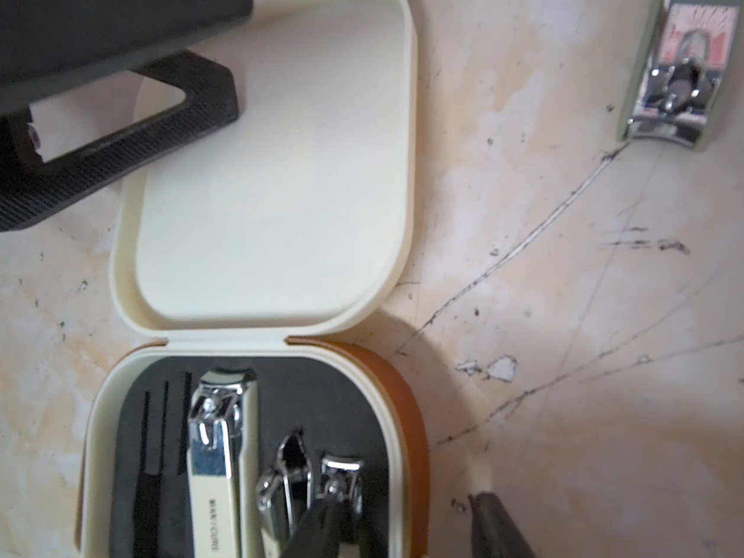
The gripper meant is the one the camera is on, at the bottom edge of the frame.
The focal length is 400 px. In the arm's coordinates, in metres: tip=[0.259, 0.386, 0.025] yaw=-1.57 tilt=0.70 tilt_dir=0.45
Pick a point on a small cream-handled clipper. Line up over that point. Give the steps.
Small cream-handled clipper: at (346, 477)
Where the gripper would land: (400, 531)
Gap right in the picture ≈ -0.015 m
Gap up in the picture ≈ 0.011 m
Picture right, in the arm's axes = (cos(yaw), sin(yaw)) = (cos(-1.57), sin(-1.57)) = (0.001, -1.000)
Picture up, in the arm's axes = (-sin(yaw), cos(yaw)) = (1.000, 0.001)
Move = gap right × picture right + gap up × picture up = -0.015 × (0.001, -1.000) + 0.011 × (1.000, 0.001) = (0.011, 0.015) m
Goal = tip + move = (0.259, 0.386) + (0.011, 0.015) = (0.270, 0.401) m
Length of the move = √(0.011² + 0.015²) = 0.019 m
Lined up before the move (within 0.02 m)? 0.019 < 0.02, so yes
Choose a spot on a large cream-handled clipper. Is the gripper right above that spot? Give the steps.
Large cream-handled clipper: at (218, 495)
Where the gripper would land: (400, 531)
Gap right in the picture ≈ -0.052 m
Gap up in the picture ≈ 0.004 m
Picture right, in the arm's axes = (cos(yaw), sin(yaw)) = (cos(-1.57), sin(-1.57)) = (0.001, -1.000)
Picture up, in the arm's axes = (-sin(yaw), cos(yaw)) = (1.000, 0.001)
Move = gap right × picture right + gap up × picture up = -0.052 × (0.001, -1.000) + 0.004 × (1.000, 0.001) = (0.004, 0.052) m
Goal = tip + move = (0.259, 0.386) + (0.004, 0.052) = (0.263, 0.438) m
Length of the move = √(0.004² + 0.052²) = 0.052 m
Lined up (within 0.02 m)? 0.052 ≥ 0.02, so no
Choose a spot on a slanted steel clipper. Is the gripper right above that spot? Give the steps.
Slanted steel clipper: at (281, 489)
Where the gripper would land: (400, 531)
Gap right in the picture ≈ -0.032 m
Gap up in the picture ≈ 0.007 m
Picture right, in the arm's axes = (cos(yaw), sin(yaw)) = (cos(-1.57), sin(-1.57)) = (0.001, -1.000)
Picture up, in the arm's axes = (-sin(yaw), cos(yaw)) = (1.000, 0.001)
Move = gap right × picture right + gap up × picture up = -0.032 × (0.001, -1.000) + 0.007 × (1.000, 0.001) = (0.007, 0.032) m
Goal = tip + move = (0.259, 0.386) + (0.007, 0.032) = (0.266, 0.418) m
Length of the move = √(0.007² + 0.032²) = 0.033 m
Lined up (within 0.02 m)? 0.033 ≥ 0.02, so no
